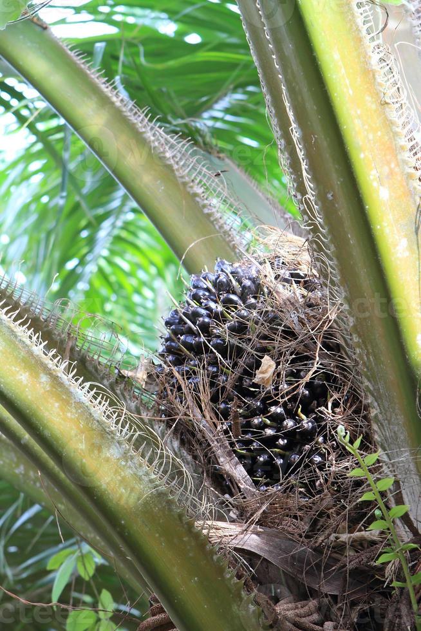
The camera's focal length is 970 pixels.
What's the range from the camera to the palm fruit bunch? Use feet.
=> 5.3 ft
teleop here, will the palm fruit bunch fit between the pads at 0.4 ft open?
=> no
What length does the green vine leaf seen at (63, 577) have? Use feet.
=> 0.3 ft
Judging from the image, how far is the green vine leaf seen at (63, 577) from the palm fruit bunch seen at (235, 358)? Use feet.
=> 1.6 ft
